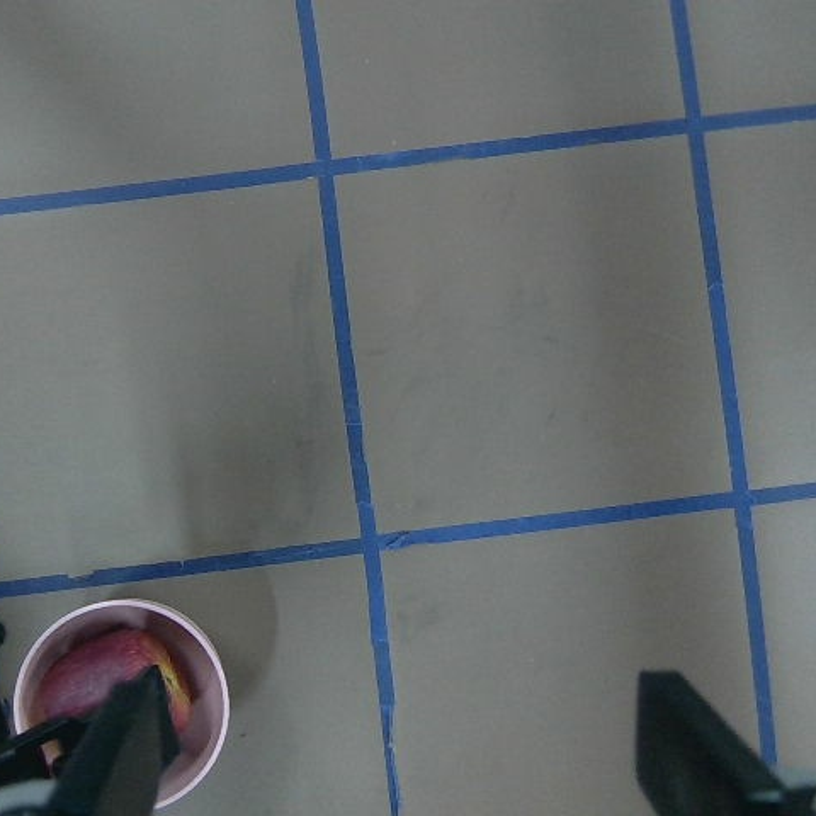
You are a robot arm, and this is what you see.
> Work out how far the gripper fingertips are from the bowl near <187, 645>. Measure in inches.
The bowl near <187, 645> is located 13.4 inches from the end effector's fingertips.
> The apple — left of the gripper or not? Yes or no?
yes
> In the approach direction, what's the distance between the fingertips and the apple in inches?
Looking down the gripper's axis, the fingertips are behind the apple by 10.9 inches.
